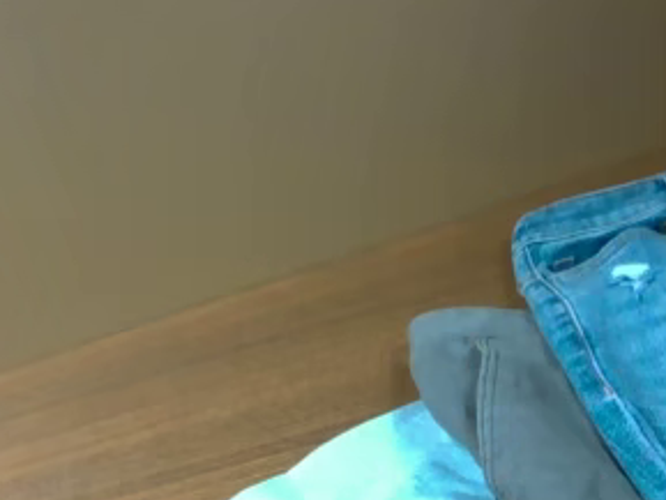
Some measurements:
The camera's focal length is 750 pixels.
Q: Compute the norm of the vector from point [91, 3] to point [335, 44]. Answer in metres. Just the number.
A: 0.179
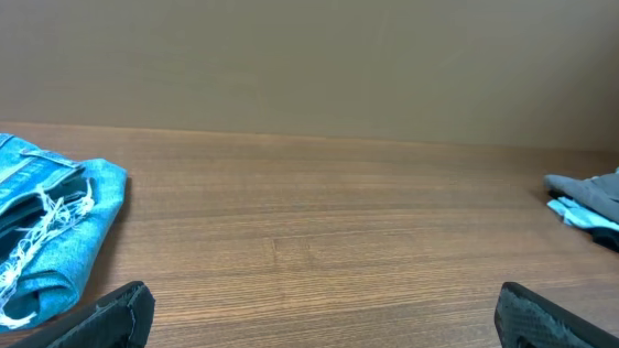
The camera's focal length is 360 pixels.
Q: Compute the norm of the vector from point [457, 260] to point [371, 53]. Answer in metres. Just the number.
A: 0.363
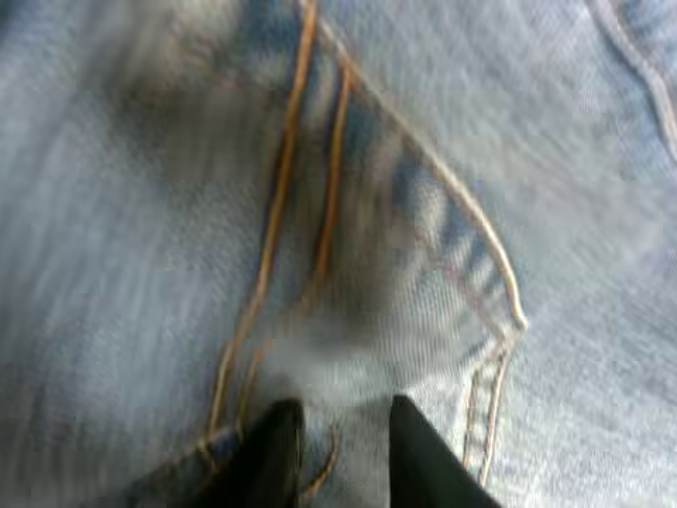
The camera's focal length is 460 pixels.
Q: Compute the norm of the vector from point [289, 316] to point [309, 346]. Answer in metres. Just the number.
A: 0.008
